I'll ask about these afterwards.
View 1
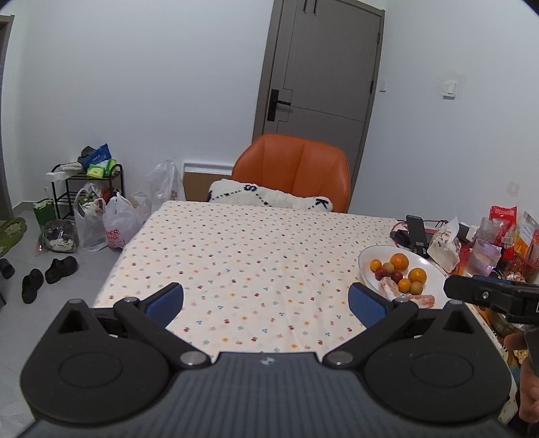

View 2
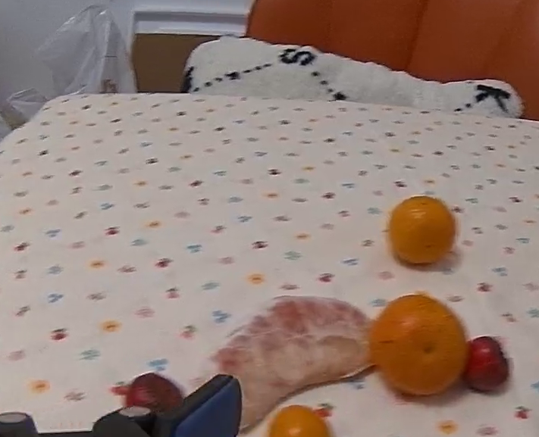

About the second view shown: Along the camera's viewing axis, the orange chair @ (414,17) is 81 centimetres out.
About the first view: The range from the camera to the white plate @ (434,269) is 43 centimetres.
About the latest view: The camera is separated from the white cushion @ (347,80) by 75 centimetres.
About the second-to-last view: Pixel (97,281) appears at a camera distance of 124 centimetres.
